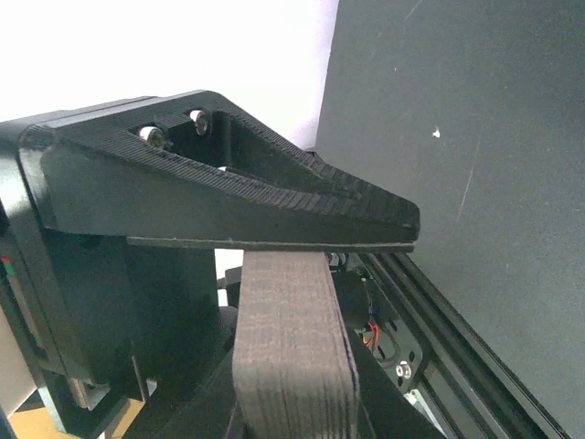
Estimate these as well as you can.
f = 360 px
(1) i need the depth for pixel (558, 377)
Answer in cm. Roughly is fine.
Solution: Depth: 20 cm.
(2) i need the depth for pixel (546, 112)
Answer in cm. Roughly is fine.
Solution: Depth: 20 cm.
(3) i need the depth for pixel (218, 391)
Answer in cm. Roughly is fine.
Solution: Depth: 7 cm.
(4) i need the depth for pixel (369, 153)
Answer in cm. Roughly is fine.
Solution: Depth: 39 cm.
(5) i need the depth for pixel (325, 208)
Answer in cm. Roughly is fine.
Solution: Depth: 8 cm.
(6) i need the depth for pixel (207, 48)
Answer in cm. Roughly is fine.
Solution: Depth: 50 cm.
